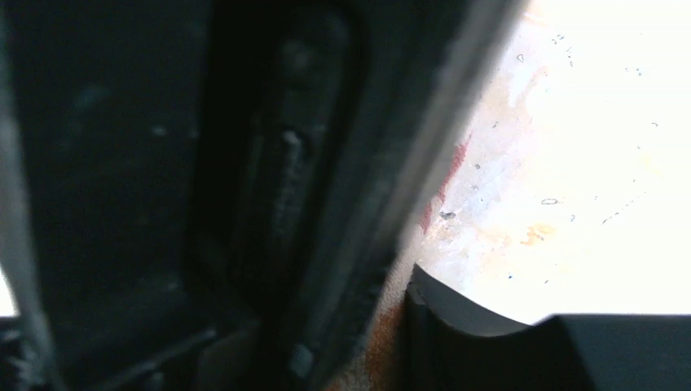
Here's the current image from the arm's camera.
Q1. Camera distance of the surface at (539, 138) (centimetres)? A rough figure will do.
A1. ~14 cm

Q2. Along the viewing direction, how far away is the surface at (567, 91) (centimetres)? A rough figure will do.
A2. ~13 cm

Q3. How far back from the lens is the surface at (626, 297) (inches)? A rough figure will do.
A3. ~6 in

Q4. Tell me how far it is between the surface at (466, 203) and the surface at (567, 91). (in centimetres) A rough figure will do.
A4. ~6 cm

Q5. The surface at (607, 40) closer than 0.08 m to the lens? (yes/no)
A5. no

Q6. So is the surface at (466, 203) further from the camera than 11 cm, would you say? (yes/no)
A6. yes

